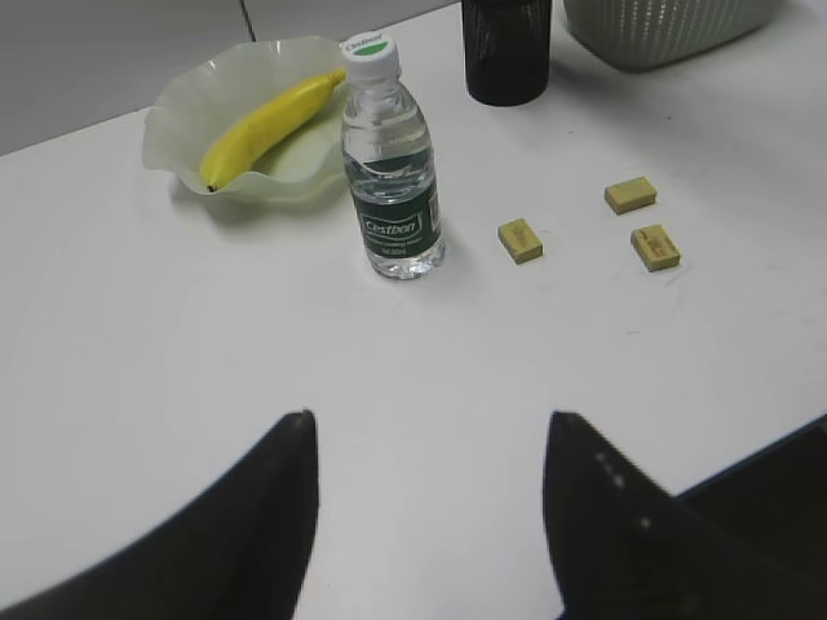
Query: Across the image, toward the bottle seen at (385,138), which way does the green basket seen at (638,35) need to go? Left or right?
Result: Left.
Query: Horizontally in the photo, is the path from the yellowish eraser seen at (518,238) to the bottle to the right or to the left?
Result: Left.
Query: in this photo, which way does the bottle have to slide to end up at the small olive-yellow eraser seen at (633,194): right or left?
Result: Right.
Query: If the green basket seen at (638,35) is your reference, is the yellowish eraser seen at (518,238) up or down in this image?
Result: Down.
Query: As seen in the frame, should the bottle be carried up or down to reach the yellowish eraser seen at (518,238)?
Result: Down.
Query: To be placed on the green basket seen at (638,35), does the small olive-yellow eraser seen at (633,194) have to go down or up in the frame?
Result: Up.
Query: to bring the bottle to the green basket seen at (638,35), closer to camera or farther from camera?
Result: Farther.
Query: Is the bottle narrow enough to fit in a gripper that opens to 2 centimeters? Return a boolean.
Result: False
